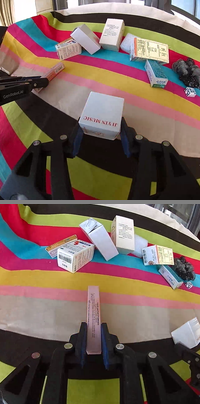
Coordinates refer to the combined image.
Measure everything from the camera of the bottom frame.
**Question:** Please determine how far apart the upright cream box located at (123, 233) and the long thin pink box located at (93, 310) are. Use cm. Roughly is fine. Digits only.
**Answer:** 20

